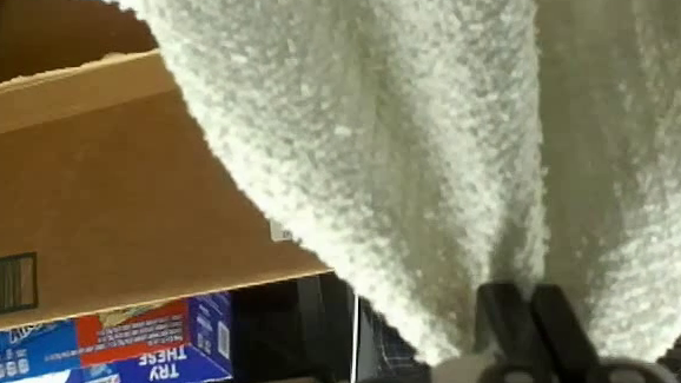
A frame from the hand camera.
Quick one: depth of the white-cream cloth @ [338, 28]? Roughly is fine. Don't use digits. one hundred seventy-six millimetres
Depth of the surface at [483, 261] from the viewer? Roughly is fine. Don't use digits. one hundred sixty-five millimetres
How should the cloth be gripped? Pinch a fold firmly
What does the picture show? A black gripper holds a fluffy whitish cloth in front of a brown cardboard box, with colourful blue and red packaging at the lower left.
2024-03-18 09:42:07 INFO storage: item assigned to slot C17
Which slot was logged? C17
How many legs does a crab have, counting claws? Ten
